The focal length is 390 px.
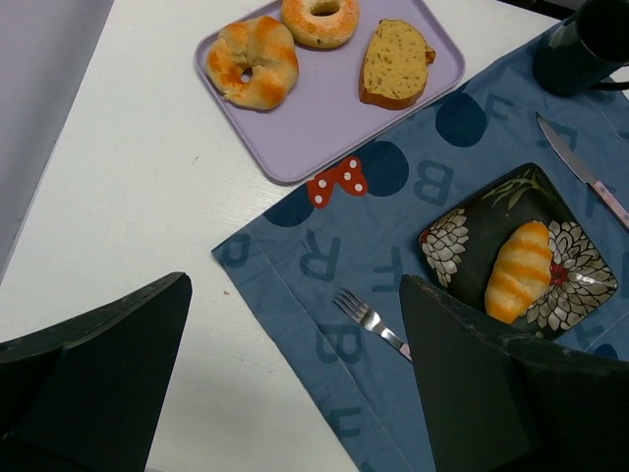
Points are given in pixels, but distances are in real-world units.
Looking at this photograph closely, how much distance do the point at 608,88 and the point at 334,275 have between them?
1.451ft

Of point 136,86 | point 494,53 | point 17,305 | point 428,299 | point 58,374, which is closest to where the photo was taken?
point 58,374

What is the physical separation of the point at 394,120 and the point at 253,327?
1.027ft

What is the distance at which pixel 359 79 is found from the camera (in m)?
0.50

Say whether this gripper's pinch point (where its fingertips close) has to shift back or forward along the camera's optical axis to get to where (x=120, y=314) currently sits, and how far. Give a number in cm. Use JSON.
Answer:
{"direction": "back", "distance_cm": 5.1}

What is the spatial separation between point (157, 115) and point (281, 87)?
160 millimetres

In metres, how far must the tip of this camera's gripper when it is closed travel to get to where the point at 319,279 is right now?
0.32

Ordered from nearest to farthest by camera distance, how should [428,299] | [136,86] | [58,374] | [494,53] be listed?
[58,374]
[428,299]
[136,86]
[494,53]

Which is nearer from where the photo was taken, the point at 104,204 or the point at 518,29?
the point at 104,204

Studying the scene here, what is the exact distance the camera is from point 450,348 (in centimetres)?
10.1

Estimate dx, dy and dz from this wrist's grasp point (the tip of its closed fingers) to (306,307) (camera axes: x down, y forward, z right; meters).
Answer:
(0.063, 0.307, 0.004)

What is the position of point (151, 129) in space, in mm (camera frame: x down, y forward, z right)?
(-138, 479, -194)

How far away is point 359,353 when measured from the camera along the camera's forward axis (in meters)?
0.45

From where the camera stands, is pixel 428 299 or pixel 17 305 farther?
pixel 17 305

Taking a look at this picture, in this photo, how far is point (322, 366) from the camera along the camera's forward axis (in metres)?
0.45

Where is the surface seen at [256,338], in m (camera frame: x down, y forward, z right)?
(0.116, 0.452, -0.060)

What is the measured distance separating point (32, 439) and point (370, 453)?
445mm

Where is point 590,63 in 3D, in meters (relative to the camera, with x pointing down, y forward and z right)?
(-0.211, 0.457, 0.339)

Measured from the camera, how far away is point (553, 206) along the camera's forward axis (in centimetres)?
47.9

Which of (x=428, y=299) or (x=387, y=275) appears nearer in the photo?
(x=428, y=299)

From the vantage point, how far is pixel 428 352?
0.12 m

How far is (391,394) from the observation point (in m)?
0.45

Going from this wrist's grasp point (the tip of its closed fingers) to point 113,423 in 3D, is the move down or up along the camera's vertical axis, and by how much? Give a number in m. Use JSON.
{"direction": "down", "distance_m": 0.027}

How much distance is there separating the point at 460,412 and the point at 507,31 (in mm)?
598

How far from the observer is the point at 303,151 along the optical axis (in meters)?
0.49

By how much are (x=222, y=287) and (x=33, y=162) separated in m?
0.28

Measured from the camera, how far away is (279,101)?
0.48 metres
